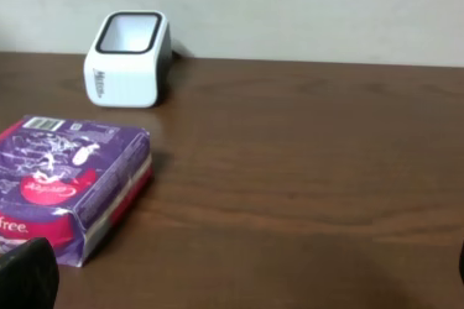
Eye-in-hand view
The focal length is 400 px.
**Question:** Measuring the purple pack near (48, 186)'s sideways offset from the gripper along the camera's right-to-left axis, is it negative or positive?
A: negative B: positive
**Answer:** B

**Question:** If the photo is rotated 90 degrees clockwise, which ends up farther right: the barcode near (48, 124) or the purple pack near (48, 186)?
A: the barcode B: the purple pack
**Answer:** A

